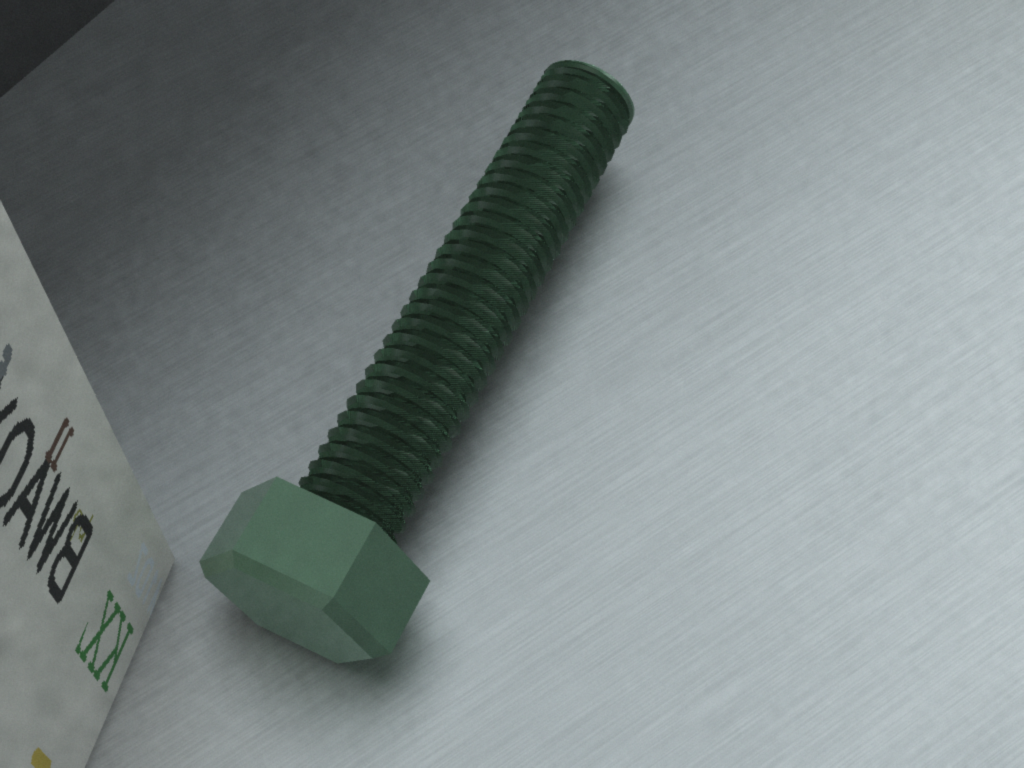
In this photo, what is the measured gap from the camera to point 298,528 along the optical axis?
0.265 meters

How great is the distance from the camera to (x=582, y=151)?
12.13 inches

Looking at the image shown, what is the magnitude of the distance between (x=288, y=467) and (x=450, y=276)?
4.6 cm

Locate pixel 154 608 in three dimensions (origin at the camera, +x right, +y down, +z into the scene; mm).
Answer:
(-62, 39, 291)

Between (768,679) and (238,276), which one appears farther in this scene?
(238,276)

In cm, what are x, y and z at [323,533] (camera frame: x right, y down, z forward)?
(-3.0, 2.4, 26.4)

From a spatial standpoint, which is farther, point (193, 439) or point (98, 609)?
point (193, 439)

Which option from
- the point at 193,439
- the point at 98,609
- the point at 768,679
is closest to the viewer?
the point at 98,609

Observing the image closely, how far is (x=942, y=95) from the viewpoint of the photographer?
0.342 meters

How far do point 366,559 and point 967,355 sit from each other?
12.4 cm

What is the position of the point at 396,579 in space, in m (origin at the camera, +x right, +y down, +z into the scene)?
(-0.019, 0.031, 0.271)

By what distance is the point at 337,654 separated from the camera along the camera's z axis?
280 mm

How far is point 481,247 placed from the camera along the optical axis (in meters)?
0.296

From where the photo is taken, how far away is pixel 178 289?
320mm

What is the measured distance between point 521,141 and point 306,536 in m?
0.087

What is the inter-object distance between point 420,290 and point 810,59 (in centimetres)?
10.5

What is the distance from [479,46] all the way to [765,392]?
9.6cm

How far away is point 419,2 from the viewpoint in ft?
1.155

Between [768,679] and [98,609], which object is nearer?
[98,609]

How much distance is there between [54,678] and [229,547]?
0.108 ft

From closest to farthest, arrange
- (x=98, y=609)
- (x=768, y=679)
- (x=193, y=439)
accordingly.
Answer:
(x=98, y=609), (x=768, y=679), (x=193, y=439)

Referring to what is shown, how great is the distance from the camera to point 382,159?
334 mm

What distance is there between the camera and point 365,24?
34.9cm
